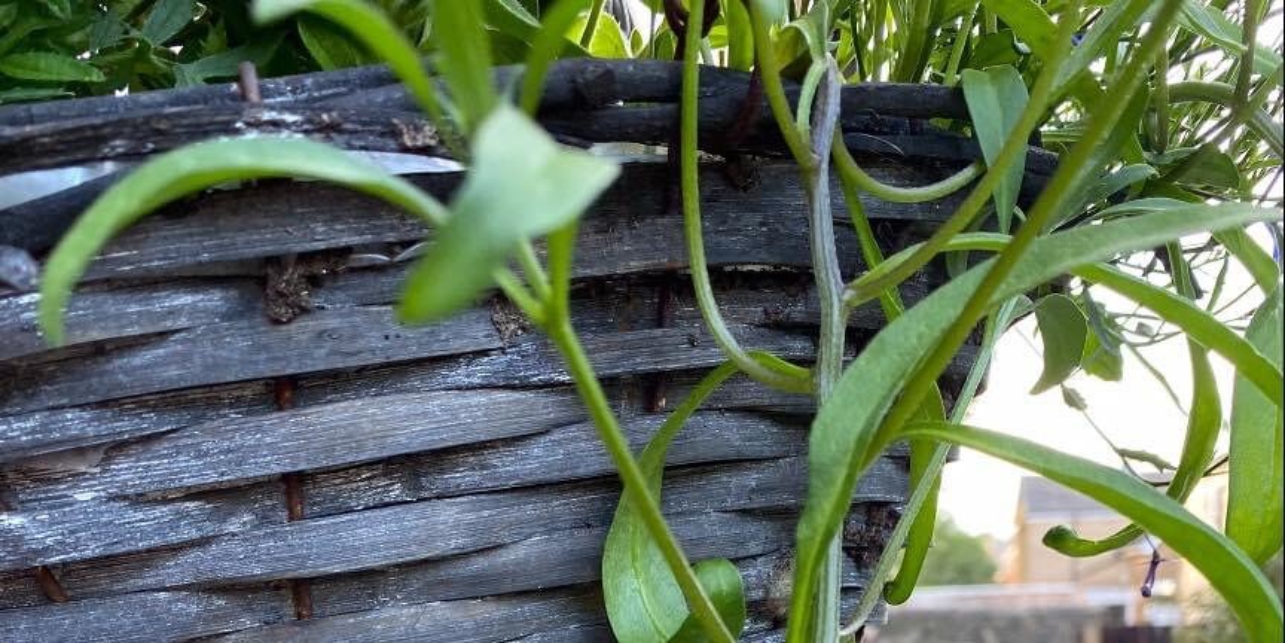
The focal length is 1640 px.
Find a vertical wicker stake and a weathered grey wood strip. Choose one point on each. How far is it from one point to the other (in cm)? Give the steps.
Vertical wicker stake: at (281, 396), depth ≈ 48.3 cm
Weathered grey wood strip: at (594, 252), depth ≈ 50.1 cm
Gap across the image ≈ 10.1 cm
Depth gap = 50.1 - 48.3 = 1.8 cm
Total distance = sqrt(gap across the image^2 + depth gap^2) = sqrt(10.1^2 + 1.8^2) = 10.3 cm
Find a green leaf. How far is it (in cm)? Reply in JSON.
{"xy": [198, 179], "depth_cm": 37.8}
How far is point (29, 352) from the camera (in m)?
0.460
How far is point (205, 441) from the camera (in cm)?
47.5
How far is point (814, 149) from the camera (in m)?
0.501
